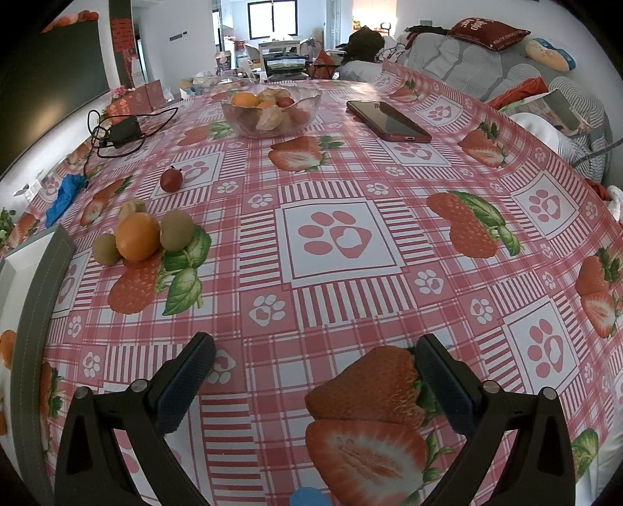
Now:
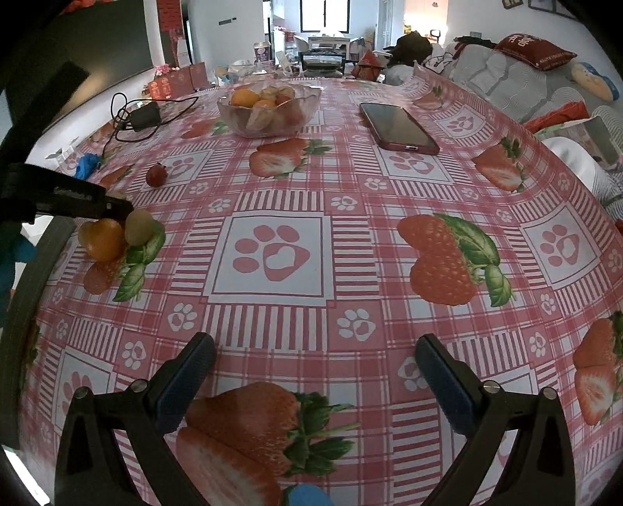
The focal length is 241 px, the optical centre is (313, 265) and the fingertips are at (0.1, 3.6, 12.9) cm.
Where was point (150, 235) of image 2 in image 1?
[191, 237]
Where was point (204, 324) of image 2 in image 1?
[297, 309]
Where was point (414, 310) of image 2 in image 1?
[463, 264]
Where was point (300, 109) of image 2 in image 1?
[308, 109]
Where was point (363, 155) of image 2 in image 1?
[373, 147]
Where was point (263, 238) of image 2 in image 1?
[324, 223]
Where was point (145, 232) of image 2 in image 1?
[186, 233]
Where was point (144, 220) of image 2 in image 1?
[182, 219]
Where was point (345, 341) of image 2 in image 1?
[427, 296]
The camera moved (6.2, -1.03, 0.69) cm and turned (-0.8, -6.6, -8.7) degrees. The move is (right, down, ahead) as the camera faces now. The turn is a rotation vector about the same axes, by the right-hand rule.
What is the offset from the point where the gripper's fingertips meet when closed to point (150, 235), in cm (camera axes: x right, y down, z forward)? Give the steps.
In image 1: (191, 237)
Lens distortion: too large to triangulate
Depth ≈ 15.5 cm
Right of the camera ≈ -12.7 cm
Down from the camera ≈ -2.3 cm
From the fingertips = (right, down, depth) - fingertips = (-12.7, -2.3, 15.5) - (0.1, 3.6, 12.9) = (-12.8, -5.9, 2.6) cm
Between the fingers? no
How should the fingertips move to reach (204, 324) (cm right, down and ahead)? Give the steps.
In image 1: (297, 309)
Lens distortion: too large to triangulate
Depth ≈ 11.8 cm
Right of the camera ≈ -5.9 cm
Down from the camera ≈ 3.2 cm
From the fingertips = (right, down, depth) - fingertips = (-5.9, 3.2, 11.8) - (0.1, 3.6, 12.9) = (-6.0, -0.4, -1.1) cm
Between the fingers? no
